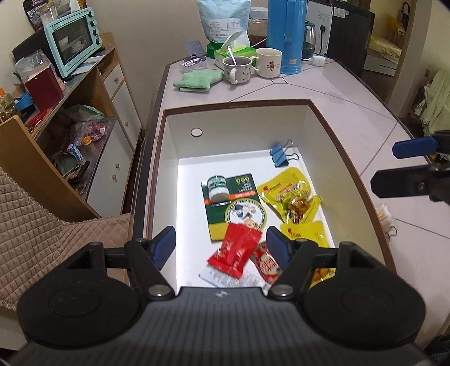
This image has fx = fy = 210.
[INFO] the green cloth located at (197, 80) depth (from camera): 55.1 centimetres
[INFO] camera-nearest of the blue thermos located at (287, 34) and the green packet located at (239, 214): the green packet
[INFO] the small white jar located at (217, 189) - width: 3.0 centimetres
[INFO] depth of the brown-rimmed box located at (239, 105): 31.3 centimetres
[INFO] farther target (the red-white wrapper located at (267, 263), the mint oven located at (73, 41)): the mint oven
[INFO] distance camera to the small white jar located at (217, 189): 31.7 centimetres
